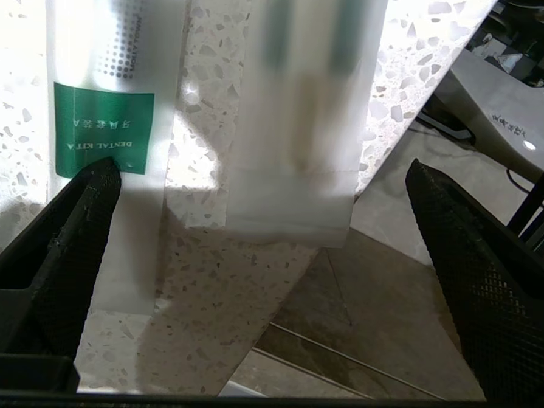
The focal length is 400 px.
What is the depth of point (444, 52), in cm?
11.5
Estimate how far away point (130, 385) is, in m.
0.170
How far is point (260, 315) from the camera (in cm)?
15.4
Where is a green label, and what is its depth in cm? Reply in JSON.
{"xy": [103, 118], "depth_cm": 11.2}
